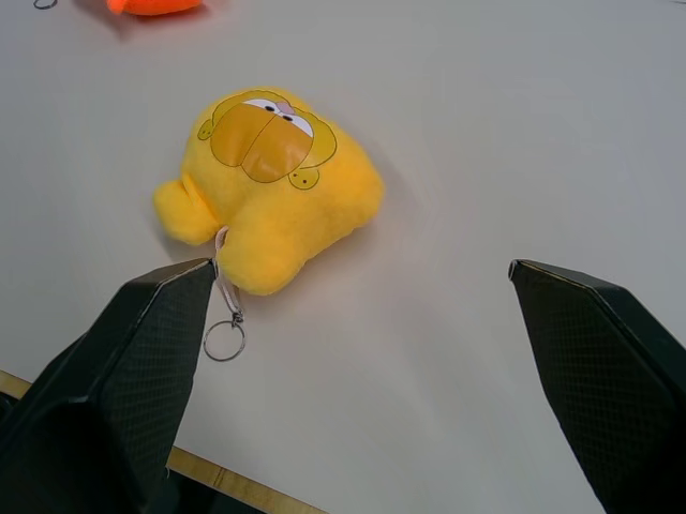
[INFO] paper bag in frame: False.
